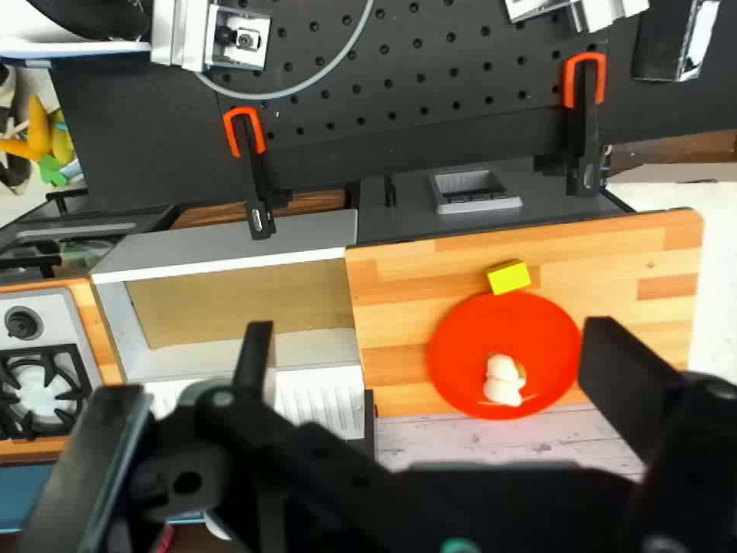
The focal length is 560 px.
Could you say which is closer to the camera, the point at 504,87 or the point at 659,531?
the point at 659,531

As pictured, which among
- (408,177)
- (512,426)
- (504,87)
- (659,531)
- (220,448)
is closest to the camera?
(659,531)

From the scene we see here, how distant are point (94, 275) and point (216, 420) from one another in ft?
2.201

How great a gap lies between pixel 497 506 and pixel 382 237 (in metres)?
0.600

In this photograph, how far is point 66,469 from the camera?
9.0cm

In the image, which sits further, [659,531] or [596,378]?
[596,378]

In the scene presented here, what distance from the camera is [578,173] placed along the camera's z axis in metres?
0.459

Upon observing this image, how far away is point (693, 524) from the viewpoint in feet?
0.246

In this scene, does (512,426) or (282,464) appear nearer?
(282,464)

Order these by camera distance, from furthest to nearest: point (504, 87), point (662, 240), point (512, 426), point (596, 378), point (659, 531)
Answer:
point (512, 426) → point (662, 240) → point (504, 87) → point (596, 378) → point (659, 531)

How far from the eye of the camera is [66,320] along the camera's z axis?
2.262 ft

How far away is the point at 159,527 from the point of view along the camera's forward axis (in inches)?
4.32

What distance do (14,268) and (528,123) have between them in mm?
684

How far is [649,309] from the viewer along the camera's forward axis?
26.45 inches

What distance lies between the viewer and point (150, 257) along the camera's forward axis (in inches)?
28.77

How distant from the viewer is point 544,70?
17.90 inches

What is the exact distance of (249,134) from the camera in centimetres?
46.5

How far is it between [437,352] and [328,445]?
60.8 centimetres

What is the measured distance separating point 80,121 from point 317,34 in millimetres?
220

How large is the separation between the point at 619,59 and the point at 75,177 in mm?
985

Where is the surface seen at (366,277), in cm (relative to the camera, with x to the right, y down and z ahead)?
(-0.3, 0.1, 66.9)

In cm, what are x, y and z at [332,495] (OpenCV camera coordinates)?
(-0.5, 3.1, 8.1)

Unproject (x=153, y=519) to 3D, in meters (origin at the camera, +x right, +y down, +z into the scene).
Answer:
(-0.042, 0.047, 0.107)
